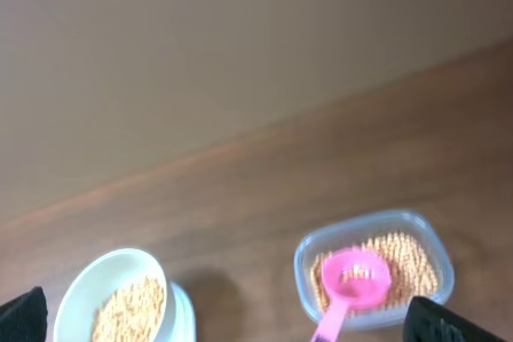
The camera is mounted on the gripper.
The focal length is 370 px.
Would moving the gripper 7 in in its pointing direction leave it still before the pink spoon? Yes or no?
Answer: yes
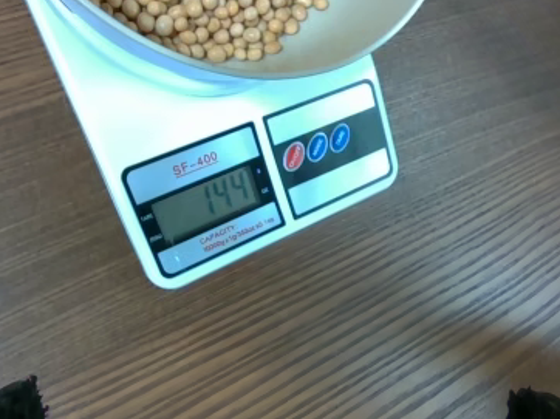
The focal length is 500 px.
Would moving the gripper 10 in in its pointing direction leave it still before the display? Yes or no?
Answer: no
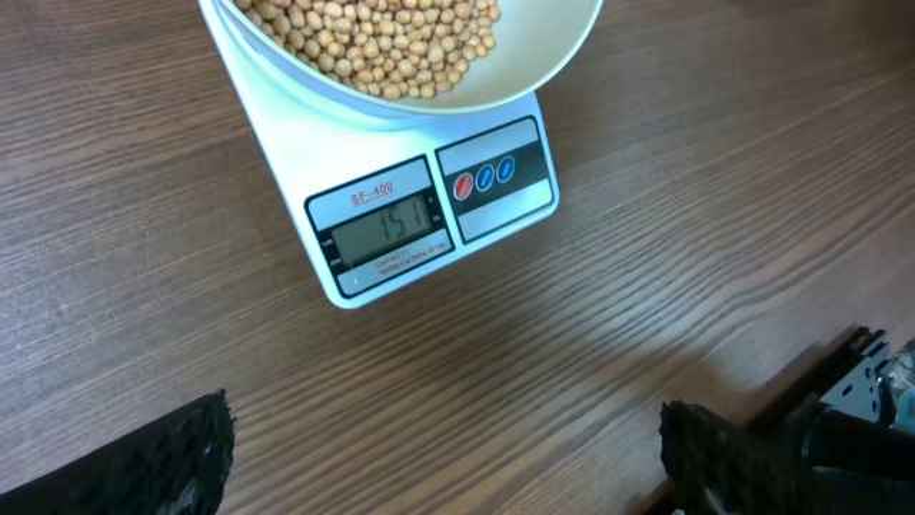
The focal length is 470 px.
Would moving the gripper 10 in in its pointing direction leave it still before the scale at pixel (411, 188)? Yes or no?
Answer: no
